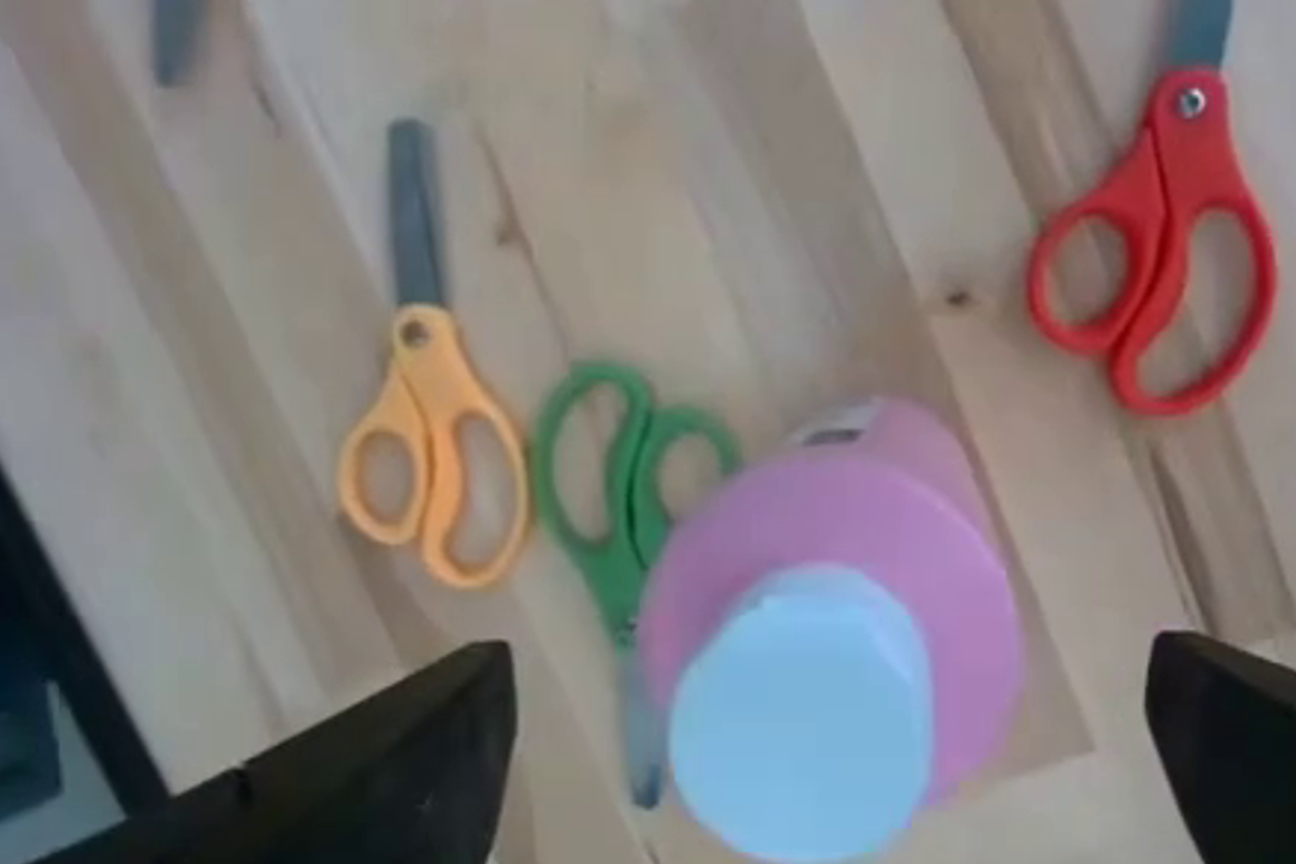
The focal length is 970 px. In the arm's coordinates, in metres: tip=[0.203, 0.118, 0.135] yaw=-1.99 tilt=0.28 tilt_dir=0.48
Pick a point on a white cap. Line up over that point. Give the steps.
White cap: at (803, 720)
Where the gripper would land: (862, 697)
Offset right in the image ≈ -0.005 m
Offset up in the image ≈ 0.001 m
Image right, in the arm's axes = (cos(yaw), sin(yaw)) = (cos(-1.99), sin(-1.99)) = (-0.407, -0.913)
Image up, in the arm's axes = (-sin(yaw), cos(yaw)) = (0.913, -0.407)
Move = offset right × image right + offset up × image up = -0.005 × (-0.407, -0.913) + 0.001 × (0.913, -0.407) = (0.003, 0.004) m
New position = tip + move = (0.203, 0.118) + (0.003, 0.004) = (0.206, 0.122) m
Distance to move = √(0.003² + 0.004²) = 0.005 m
Lined up to begin with (within 0.02 m)? 0.005 < 0.02, so yes
